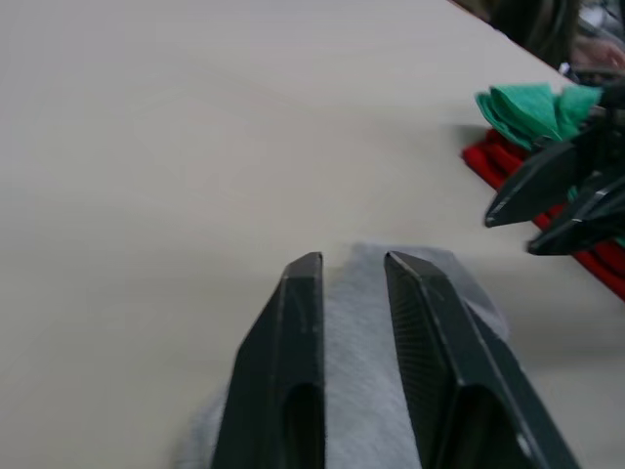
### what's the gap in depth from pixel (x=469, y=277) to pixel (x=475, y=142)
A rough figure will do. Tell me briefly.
Roughly 11 cm.

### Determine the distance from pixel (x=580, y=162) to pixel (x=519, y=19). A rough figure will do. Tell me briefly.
Somewhere around 89 cm.

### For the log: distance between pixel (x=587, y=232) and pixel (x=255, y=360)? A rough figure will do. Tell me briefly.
Close to 15 cm.

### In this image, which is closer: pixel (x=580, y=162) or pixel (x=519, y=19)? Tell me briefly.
That's pixel (x=580, y=162).

